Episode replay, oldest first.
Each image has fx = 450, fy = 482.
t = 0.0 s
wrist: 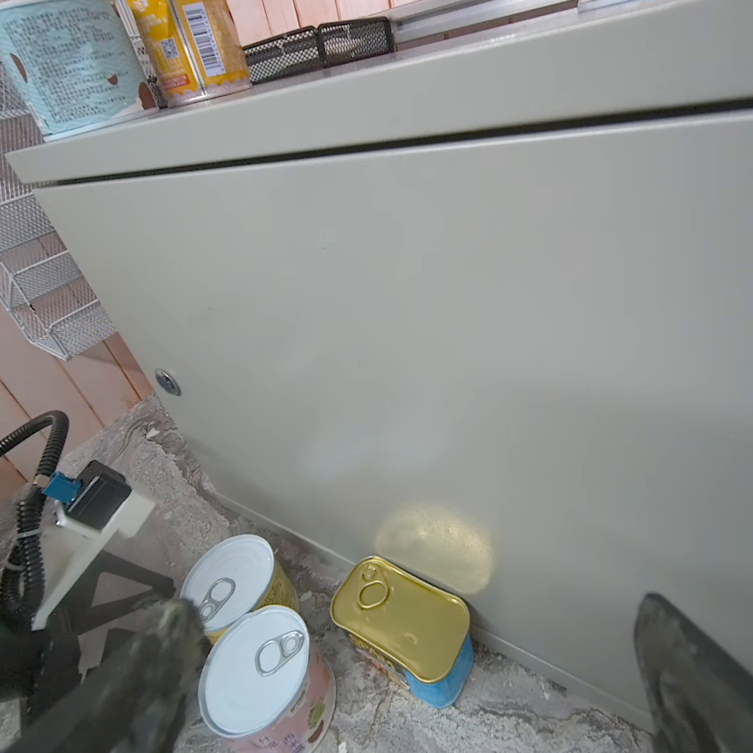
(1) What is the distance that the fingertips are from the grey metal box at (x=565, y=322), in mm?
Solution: 102 millimetres
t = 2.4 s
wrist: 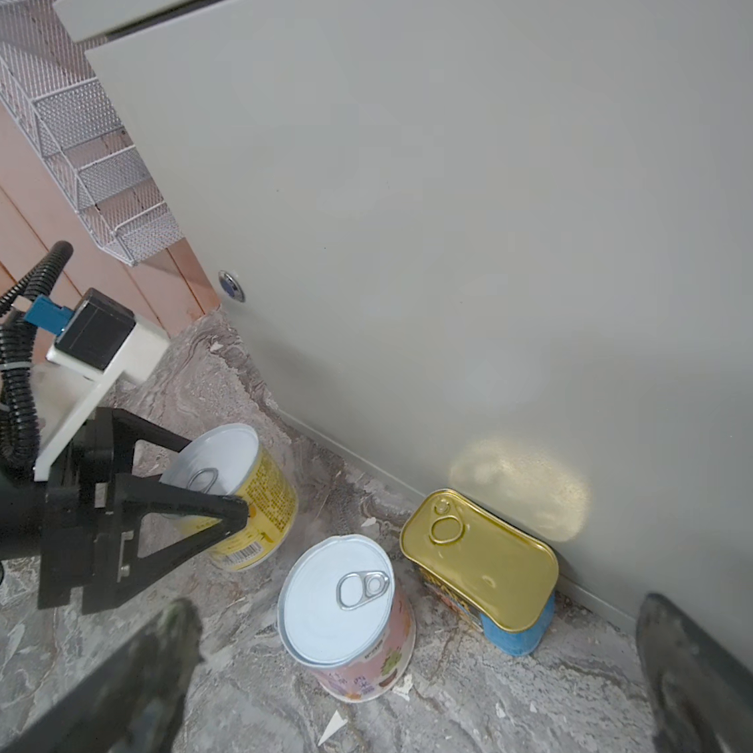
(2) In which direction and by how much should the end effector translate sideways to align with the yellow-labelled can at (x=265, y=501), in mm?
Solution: 96 millimetres left
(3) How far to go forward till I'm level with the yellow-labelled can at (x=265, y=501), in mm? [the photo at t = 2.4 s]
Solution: 169 millimetres
